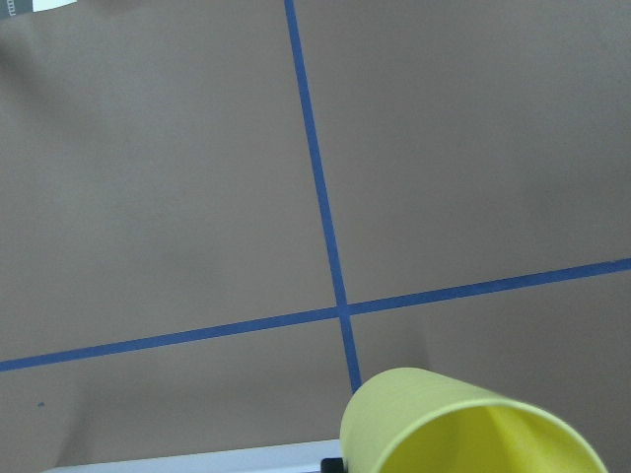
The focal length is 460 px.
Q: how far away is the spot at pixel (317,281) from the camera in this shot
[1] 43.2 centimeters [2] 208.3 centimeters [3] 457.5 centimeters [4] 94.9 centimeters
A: [1] 43.2 centimeters
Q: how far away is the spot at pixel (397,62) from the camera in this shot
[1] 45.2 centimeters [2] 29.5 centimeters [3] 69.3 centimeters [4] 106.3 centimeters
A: [1] 45.2 centimeters
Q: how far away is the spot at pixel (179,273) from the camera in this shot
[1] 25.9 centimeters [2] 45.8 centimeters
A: [2] 45.8 centimeters
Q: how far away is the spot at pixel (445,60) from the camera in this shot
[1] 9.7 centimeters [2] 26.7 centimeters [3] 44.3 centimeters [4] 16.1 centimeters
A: [3] 44.3 centimeters
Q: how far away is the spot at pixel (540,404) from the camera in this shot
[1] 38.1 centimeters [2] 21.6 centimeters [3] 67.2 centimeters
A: [1] 38.1 centimeters
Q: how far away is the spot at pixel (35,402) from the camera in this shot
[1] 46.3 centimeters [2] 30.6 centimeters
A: [1] 46.3 centimeters
